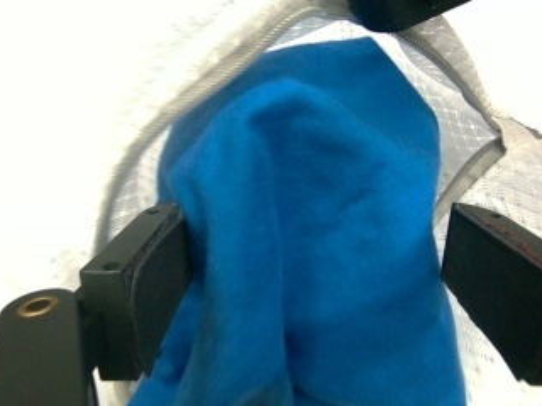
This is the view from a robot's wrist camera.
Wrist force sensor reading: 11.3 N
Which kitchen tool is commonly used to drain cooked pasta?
A colander
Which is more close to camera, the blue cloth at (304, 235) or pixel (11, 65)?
The blue cloth at (304, 235).
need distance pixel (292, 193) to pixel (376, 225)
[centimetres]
Around 2.3 cm.
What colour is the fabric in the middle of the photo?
Blue
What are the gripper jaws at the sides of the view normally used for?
Grasping and holding objects
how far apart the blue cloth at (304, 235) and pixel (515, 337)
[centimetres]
Around 4.9 cm.
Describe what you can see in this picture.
A piece of blue fabric fills the middle of the view, lying in or against a whitish, mesh-like material with grey edging. Black gripper parts are visible at the left and right sides, and another dark part shows at the top. The background is very bright and washed out.
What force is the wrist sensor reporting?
11.3 N
